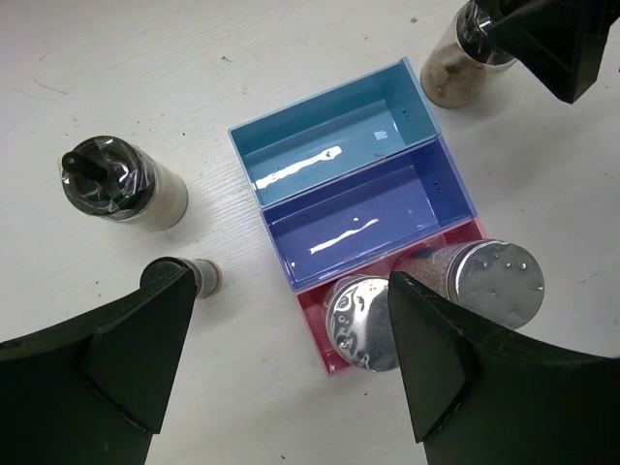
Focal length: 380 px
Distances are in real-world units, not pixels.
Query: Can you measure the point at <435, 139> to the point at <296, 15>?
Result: 21.3 centimetres
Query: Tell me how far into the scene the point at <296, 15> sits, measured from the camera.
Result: 40.6 centimetres
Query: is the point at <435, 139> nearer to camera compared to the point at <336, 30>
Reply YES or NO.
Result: YES
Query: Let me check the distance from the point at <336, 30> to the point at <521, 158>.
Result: 23.8 centimetres
